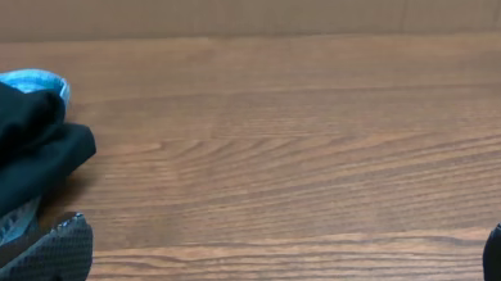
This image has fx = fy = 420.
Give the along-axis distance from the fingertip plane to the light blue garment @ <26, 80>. Approximately 26.9 cm
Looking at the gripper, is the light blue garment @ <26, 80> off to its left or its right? Left
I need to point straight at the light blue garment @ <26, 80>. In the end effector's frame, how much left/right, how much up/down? 24.1 cm left / 8.5 cm down
